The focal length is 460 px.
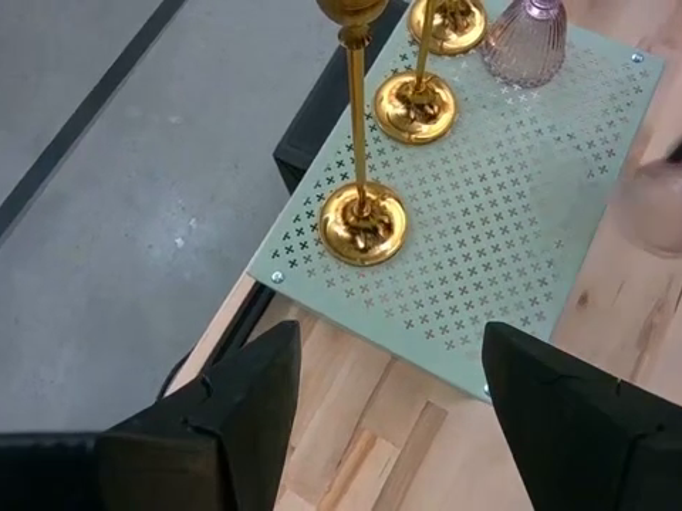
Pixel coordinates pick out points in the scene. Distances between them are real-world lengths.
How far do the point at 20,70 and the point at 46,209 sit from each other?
0.555m

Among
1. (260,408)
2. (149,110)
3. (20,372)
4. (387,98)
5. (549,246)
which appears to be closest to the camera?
(260,408)

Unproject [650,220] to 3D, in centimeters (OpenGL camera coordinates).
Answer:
(19.7, 2.2, -28.6)

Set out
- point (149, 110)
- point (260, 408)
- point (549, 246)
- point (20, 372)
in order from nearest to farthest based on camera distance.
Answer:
point (260, 408), point (549, 246), point (20, 372), point (149, 110)

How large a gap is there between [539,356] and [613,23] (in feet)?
2.029

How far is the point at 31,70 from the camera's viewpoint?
5.276ft

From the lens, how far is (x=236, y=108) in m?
1.496

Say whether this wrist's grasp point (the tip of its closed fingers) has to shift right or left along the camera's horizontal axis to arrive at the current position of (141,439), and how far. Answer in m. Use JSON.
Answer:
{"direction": "left", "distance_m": 0.031}

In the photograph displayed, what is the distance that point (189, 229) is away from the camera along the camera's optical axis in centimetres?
139.1

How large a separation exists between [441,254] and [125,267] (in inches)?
49.46

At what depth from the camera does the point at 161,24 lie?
63.65 inches

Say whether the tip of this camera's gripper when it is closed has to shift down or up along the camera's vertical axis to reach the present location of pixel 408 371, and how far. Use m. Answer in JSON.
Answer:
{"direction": "down", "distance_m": 0.094}

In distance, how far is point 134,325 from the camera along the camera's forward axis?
1.325m

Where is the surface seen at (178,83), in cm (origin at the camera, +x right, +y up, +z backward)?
(-53.9, 57.4, -154.2)

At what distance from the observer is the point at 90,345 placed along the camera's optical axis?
1.319 metres

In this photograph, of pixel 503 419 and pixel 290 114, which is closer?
pixel 503 419

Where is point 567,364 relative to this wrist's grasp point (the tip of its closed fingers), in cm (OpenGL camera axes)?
(2.8, 0.1, 2.9)

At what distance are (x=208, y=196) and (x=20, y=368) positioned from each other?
2.365 ft

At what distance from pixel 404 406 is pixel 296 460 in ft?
0.377

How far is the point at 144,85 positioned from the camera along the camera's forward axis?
5.089 ft

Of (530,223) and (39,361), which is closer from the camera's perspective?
(530,223)

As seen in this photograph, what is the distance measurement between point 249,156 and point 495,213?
1.198 metres

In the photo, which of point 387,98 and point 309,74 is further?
point 309,74

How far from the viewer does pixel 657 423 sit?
59mm

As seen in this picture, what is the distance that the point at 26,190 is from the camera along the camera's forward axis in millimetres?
1478

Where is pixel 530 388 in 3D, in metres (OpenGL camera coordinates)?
(0.035, -0.024, -0.083)

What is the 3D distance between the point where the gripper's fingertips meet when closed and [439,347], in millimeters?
226
